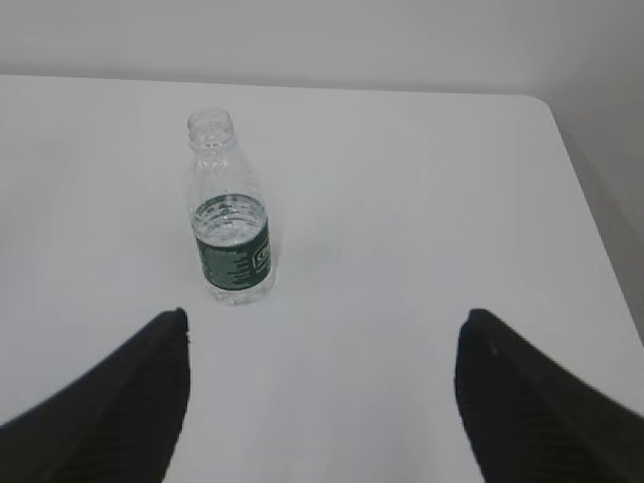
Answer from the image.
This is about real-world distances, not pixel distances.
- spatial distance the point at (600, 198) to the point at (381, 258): 51 cm
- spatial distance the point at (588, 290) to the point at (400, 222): 18 cm
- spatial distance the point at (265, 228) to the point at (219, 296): 8 cm
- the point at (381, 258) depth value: 49 cm
